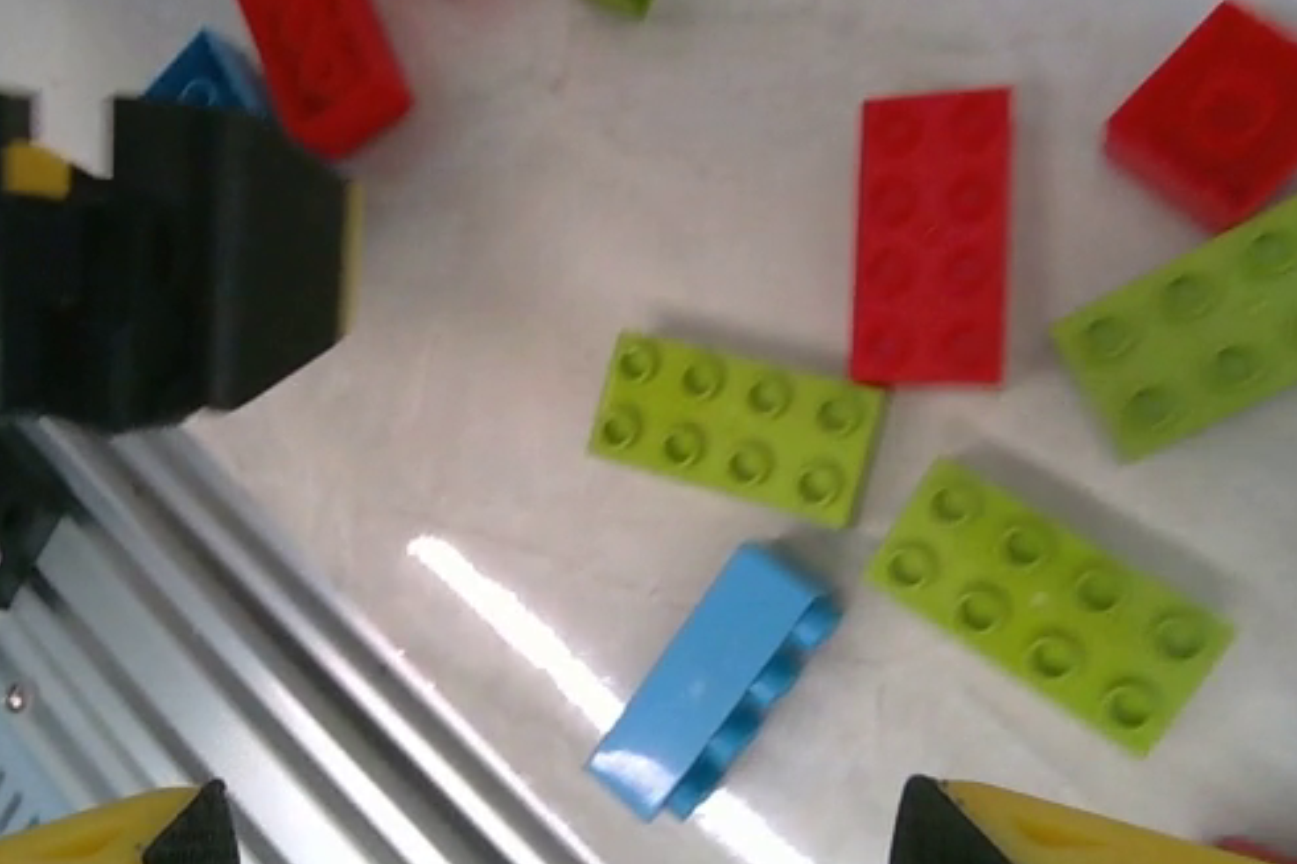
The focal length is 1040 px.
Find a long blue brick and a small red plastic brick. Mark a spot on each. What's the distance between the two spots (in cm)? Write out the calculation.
Long blue brick: at (735, 656), depth: about 22.1 cm
Small red plastic brick: at (1234, 112), depth: about 19.8 cm
Offset across the image: about 14.3 cm
Depth offset = 22.1 - 19.8 = 2.3 cm
Distance = sqrt(offset across the image^2 + depth offset^2) = sqrt(14.3^2 + 2.3^2) = 14.5 cm
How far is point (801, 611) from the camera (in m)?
0.215
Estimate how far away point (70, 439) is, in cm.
35.2
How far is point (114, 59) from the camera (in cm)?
35.3
